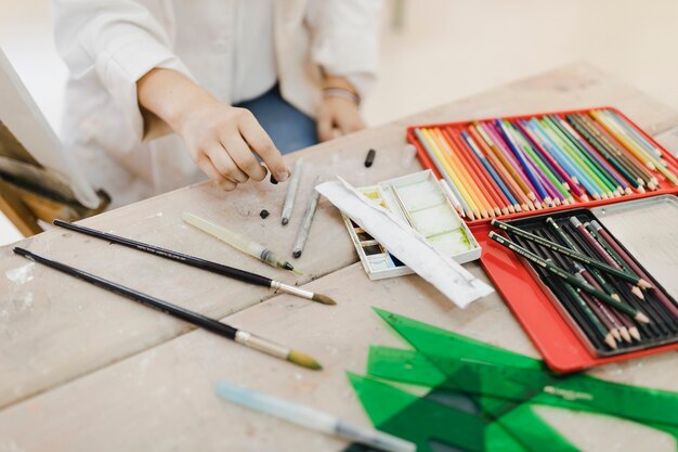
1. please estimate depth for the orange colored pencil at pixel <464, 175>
68 centimeters
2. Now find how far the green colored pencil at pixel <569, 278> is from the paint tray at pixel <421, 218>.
15 centimeters
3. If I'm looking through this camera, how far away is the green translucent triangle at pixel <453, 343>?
54 centimeters
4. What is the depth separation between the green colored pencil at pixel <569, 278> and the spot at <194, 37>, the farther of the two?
30 centimeters
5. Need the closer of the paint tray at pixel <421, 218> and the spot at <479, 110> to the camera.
the paint tray at pixel <421, 218>
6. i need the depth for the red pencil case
58 centimeters
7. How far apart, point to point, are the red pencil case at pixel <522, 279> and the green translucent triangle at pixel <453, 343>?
10 centimeters
